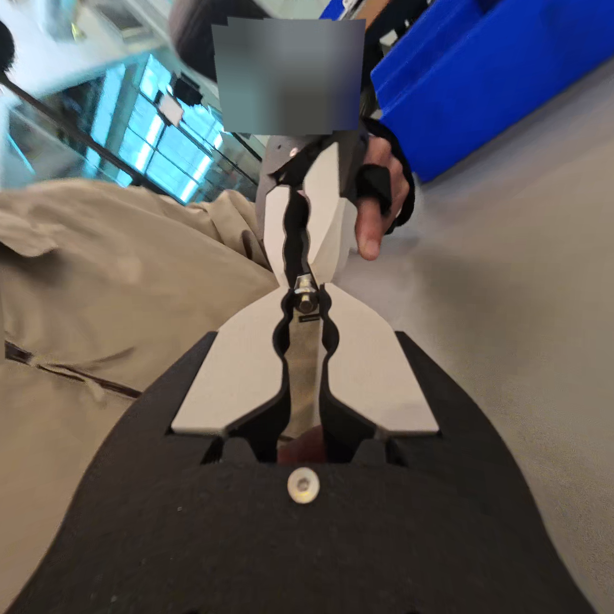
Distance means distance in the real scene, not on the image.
| spatial distance point (x=151, y=189) to point (x=433, y=427) | 1.64 m |
| point (x=151, y=189) camera range | 1.33 m |
| closer one (point (x=27, y=40), point (x=33, y=196)) | Point (x=33, y=196) |
| point (x=33, y=196) distance from point (x=52, y=41) | 3.91 m |
| point (x=52, y=41) observed depth | 2.48 m |
| point (x=578, y=531) depth estimate | 0.11 m |
| point (x=433, y=427) observed depth | 0.06 m |
| point (x=87, y=350) depth (from camera) | 0.24 m |
